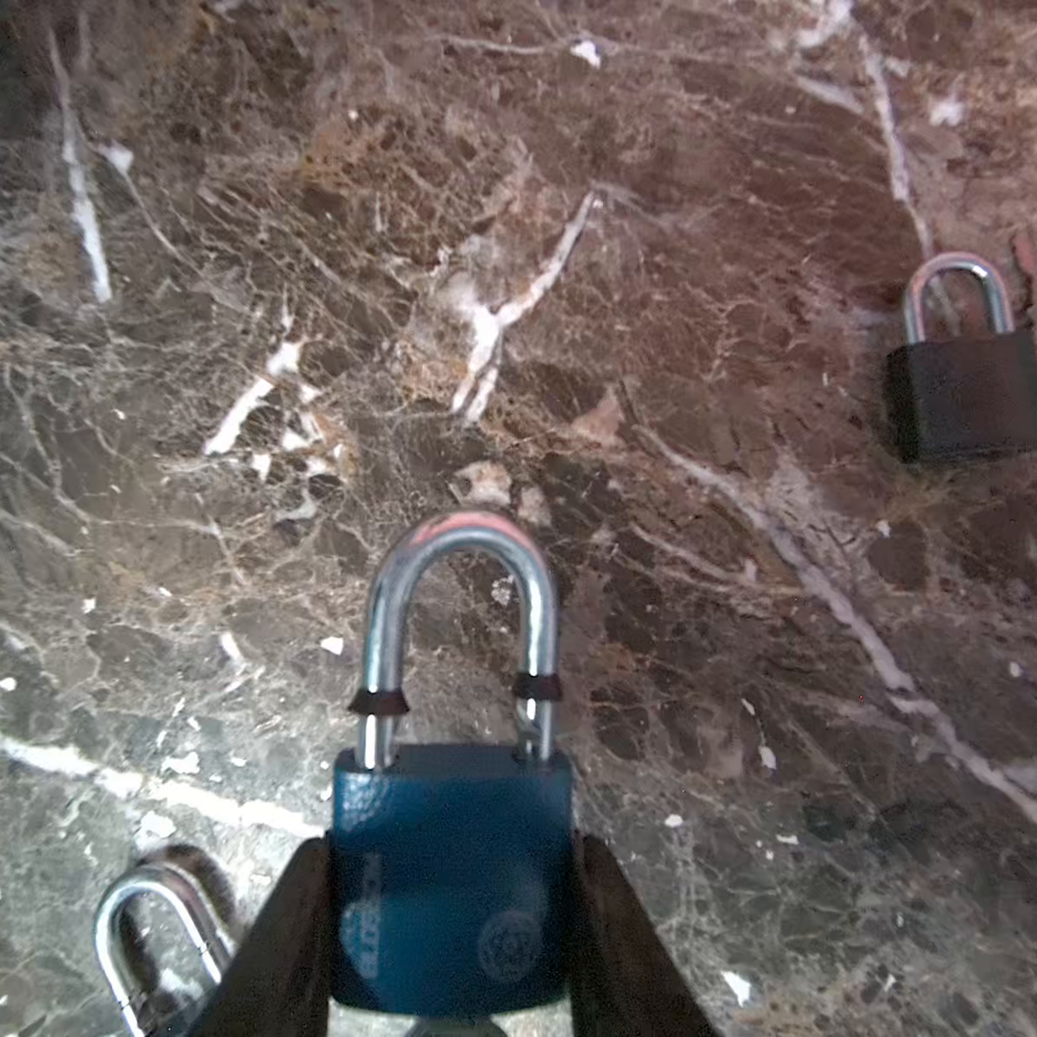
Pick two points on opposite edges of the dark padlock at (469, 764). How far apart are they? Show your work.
Physical size ~ 3.6 cm
Opposite edges: (335, 764), (570, 765)
Size in the image = sqrt((570 - 335)**2 + (765 - 764)**2) = 235 px
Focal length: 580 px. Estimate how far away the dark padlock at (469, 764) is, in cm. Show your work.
Distance = focal length * physical size / size in the image = 580 * 3.6 / 235 = 8.9 cm
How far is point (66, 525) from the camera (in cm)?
16.8
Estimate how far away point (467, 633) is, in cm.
15.9
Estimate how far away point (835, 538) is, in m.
0.155
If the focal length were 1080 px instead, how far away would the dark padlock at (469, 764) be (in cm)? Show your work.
Distance = focal length * physical size / size in the image = 1080 * 3.6 / 235 = 16.5 cm
